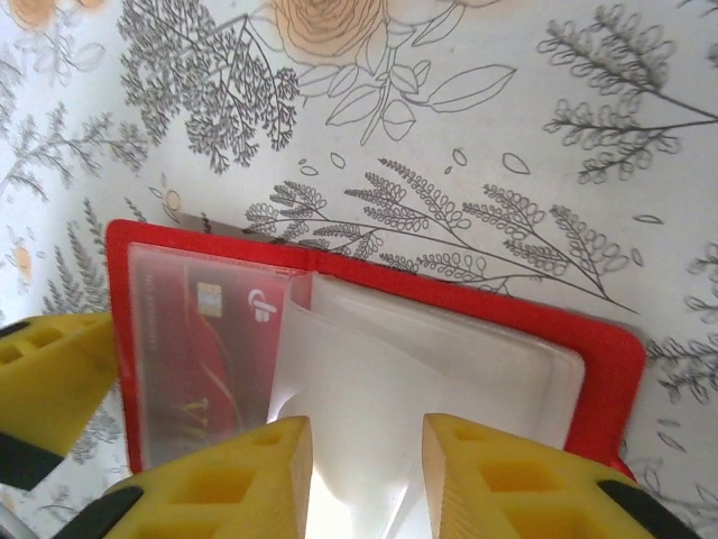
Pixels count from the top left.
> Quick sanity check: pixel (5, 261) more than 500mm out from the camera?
No
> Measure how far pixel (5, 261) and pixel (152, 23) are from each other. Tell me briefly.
Close to 169mm.
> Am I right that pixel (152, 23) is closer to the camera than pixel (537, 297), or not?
No
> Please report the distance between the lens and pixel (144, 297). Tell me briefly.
Somewhere near 142mm.
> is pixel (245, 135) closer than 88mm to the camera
No
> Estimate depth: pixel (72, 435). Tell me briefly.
Somewhere near 175mm.
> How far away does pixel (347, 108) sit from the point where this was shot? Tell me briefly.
Around 118mm.
